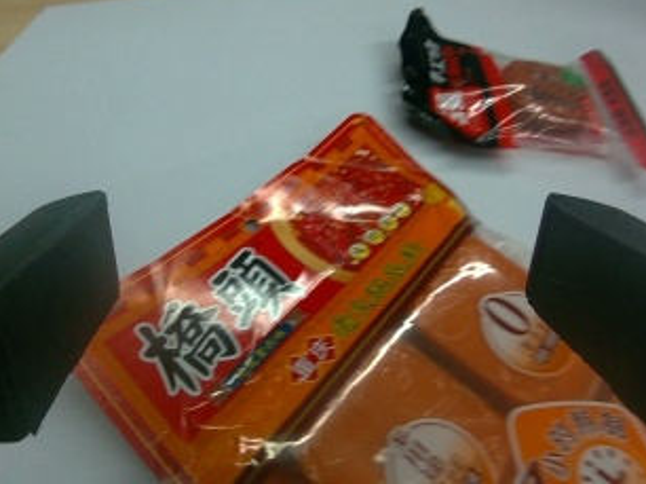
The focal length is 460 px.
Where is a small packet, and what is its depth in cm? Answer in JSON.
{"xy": [503, 100], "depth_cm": 27.6}
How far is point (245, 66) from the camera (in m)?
0.293
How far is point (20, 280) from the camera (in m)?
0.064
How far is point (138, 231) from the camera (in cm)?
20.8
